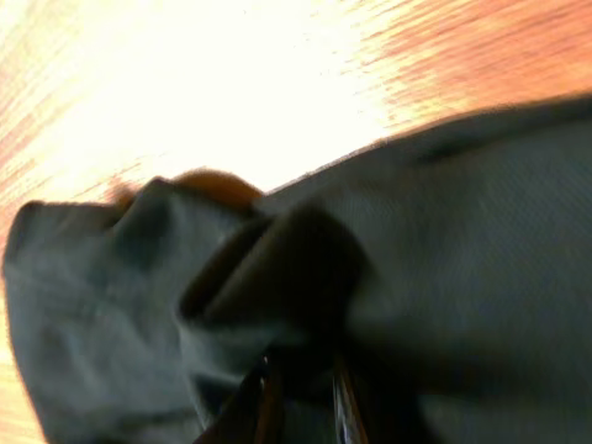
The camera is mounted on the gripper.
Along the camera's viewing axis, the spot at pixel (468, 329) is 10.0 cm out.
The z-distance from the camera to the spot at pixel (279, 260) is 10.9 cm.
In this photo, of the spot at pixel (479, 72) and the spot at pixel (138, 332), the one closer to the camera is the spot at pixel (479, 72).
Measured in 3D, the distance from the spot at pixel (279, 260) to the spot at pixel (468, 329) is 5.2 cm.
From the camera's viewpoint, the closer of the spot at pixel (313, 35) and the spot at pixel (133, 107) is the spot at pixel (313, 35).
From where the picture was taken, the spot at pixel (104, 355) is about 17.3 cm away.
